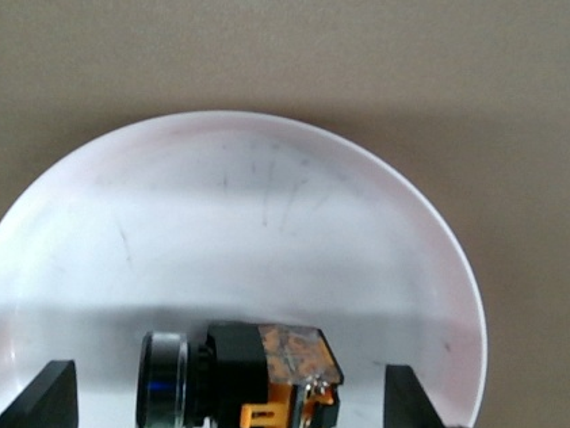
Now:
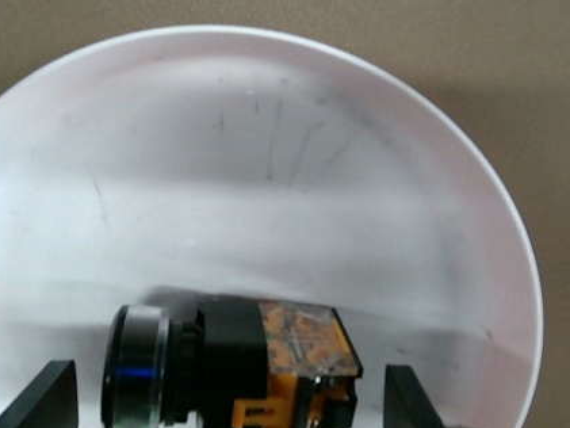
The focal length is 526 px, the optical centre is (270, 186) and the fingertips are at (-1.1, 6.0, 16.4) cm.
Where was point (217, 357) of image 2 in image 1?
[226, 372]
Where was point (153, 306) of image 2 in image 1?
[173, 332]
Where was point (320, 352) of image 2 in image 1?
[309, 365]
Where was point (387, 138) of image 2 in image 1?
[359, 191]
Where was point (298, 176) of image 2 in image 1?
[288, 222]
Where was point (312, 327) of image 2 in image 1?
[302, 345]
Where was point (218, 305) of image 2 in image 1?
[225, 329]
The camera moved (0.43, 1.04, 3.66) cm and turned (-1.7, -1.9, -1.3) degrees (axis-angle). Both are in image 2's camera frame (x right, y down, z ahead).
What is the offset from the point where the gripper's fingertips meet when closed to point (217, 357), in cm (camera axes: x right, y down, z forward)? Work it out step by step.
Match in image 1: (226, 372)
Lens distortion: small
Without the rotation = (226, 372) rotated by (1.7, 1.9, 1.3) degrees = (240, 353)
Parallax in x = 240 - 217 = 23 px
Pixels from centre = 240 - 270 = -30 px
Depth = (focal length · move right - pixels from centre · move ahead) / parallax = (526 · 0.43 - (-30) · 3.66) / 23 = (226.18 - (-109.8)) / 23 = 335.98 / 23 = 14.6 cm
Right of the camera = (x - centre x) · depth / focal length = (217 - 270) · 14.6 / 526 = -1.5 cm
Down from the camera = (y - centre y) · depth / focal length = (357 - 186) · 14.6 / 526 = 4.7 cm
From the fingertips = (right, down, depth) - fingertips = (-1.5, 4.7, 14.6) - (-1.1, 6.0, 16.4) = (-0.4, -1.3, -1.8) cm
Would the fingertips close on that exact spot? maybe
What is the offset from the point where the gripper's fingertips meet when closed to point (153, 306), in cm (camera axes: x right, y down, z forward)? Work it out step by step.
Match in image 1: (173, 332)
Lens distortion: small
Without the rotation = (173, 332) rotated by (1.7, 1.9, 1.3) degrees = (189, 313)
Parallax in x = 189 - 153 = 36 px
Pixels from centre = 189 - 270 = -81 px
Depth = (focal length · move right - pixels from centre · move ahead) / parallax = (526 · 0.43 - (-81) · 3.66) / 36 = (226.18 - (-296.46)) / 36 = 522.64 / 36 = 14.5 cm
Right of the camera = (x - centre x) · depth / focal length = (153 - 270) · 14.5 / 526 = -3.2 cm
Down from the camera = (y - centre y) · depth / focal length = (306 - 186) · 14.5 / 526 = 3.3 cm
From the fingertips = (right, down, depth) - fingertips = (-3.2, 3.3, 14.5) - (-1.1, 6.0, 16.4) = (-2.1, -2.7, -1.9) cm
Would the fingertips close on that exact spot? no
